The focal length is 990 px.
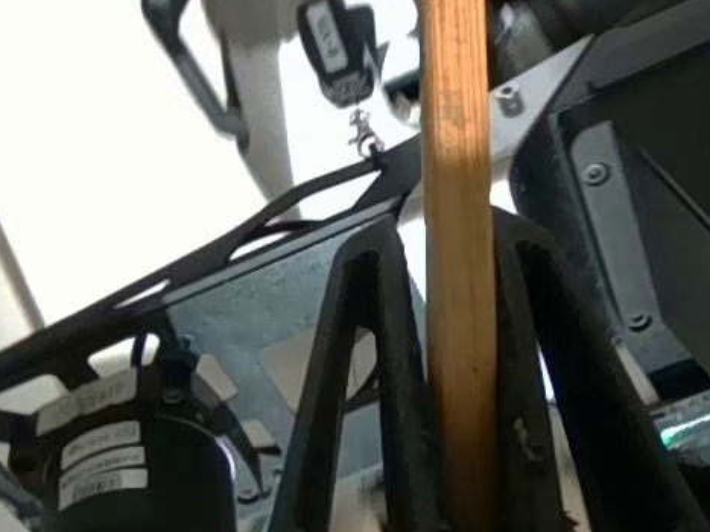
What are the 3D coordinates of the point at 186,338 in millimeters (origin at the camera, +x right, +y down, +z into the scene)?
(-75, 32, 435)

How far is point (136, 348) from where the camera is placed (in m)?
0.436

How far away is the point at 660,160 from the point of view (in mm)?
360

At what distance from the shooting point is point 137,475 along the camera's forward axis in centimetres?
40.5

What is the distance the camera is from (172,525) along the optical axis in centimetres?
39.6

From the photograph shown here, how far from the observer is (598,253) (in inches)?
16.08

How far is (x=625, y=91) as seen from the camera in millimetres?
388

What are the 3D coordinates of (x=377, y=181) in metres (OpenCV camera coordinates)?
(0.009, -0.036, 0.433)

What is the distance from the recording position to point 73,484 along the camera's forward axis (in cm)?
40.9

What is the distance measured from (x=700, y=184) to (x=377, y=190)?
0.452 feet

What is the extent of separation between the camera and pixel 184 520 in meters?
0.399

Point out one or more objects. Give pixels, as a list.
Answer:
- chopstick (452, 46)
